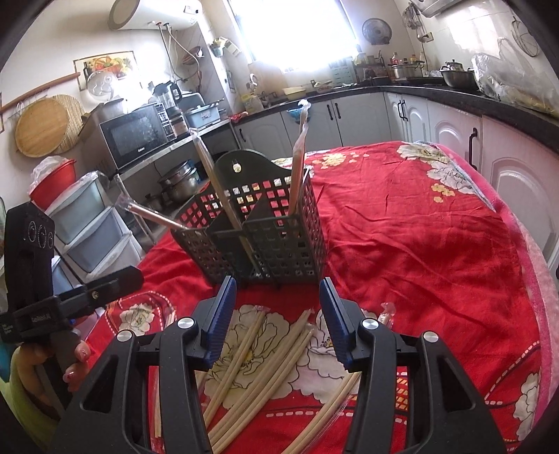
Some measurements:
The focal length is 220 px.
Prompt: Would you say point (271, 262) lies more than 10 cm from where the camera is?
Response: yes

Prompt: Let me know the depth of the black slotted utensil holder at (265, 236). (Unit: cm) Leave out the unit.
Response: 22.0

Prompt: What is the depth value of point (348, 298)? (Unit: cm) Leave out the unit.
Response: 21.9

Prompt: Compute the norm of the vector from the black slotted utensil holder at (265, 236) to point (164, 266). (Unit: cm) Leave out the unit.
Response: 29.8

